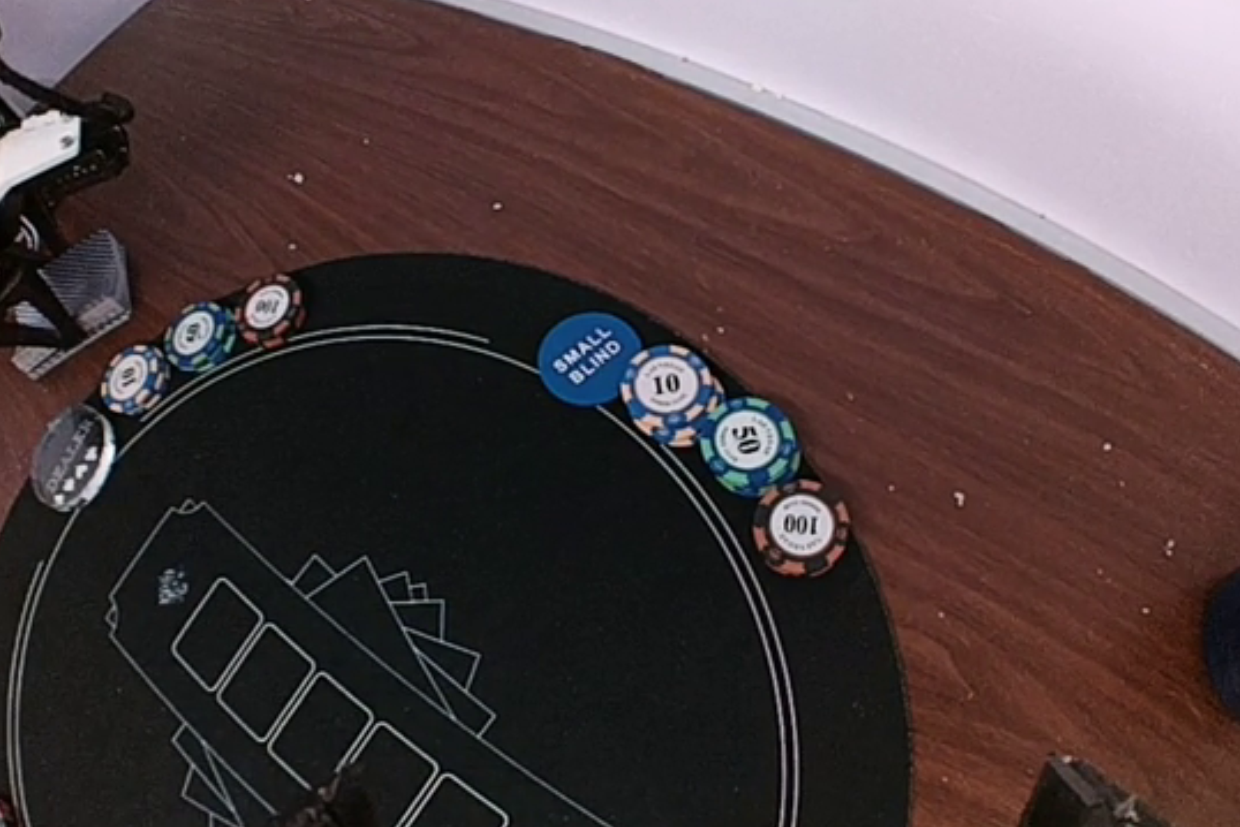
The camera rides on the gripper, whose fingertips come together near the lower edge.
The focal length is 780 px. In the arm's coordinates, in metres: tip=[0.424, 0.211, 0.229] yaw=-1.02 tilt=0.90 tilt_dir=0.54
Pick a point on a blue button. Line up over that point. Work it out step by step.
Blue button: pixel (586, 353)
Going straight down, the gripper lands at: (704, 801)
Offset right in the image ≈ -0.053 m
Offset up in the image ≈ 0.195 m
Image right, in the arm's axes = (cos(yaw), sin(yaw)) = (cos(-1.02), sin(-1.02)) = (0.523, -0.852)
Image up, in the arm's axes = (-sin(yaw), cos(yaw)) = (0.852, 0.523)
Move = offset right * image right + offset up * image up = -0.053 * (0.523, -0.852) + 0.195 * (0.852, 0.523) = (0.138, 0.147) m
Target = tip + move = (0.424, 0.211) + (0.138, 0.147) = (0.562, 0.358) m
Length of the move = sqrt(0.138^2 + 0.147^2) = 0.202 m
Already lined up (within 0.02 m)? 0.202 >= 0.02, so no
